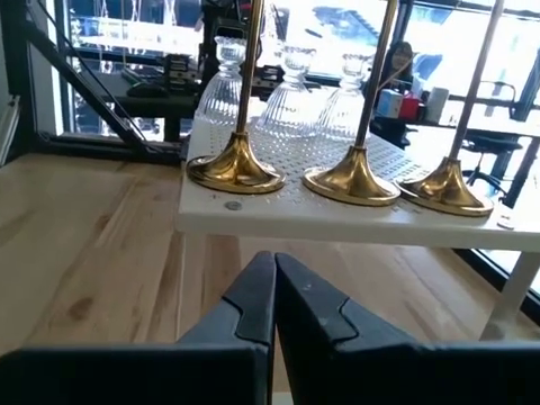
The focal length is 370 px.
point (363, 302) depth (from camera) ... 40.7 cm
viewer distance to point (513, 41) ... 359.6 cm
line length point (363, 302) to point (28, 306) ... 33.4 cm
